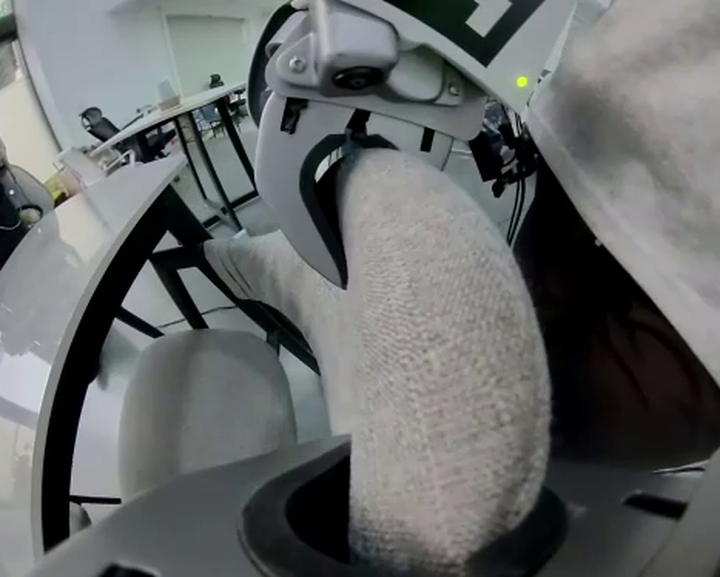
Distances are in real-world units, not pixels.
dist pixel x=299, y=145 to pixel x=335, y=215 - 4.4 centimeters
est. distance pixel x=390, y=119 to pixel x=318, y=210 - 6.0 centimeters
closer to camera (pixel x=302, y=196 vs pixel x=332, y=111) - pixel x=332, y=111
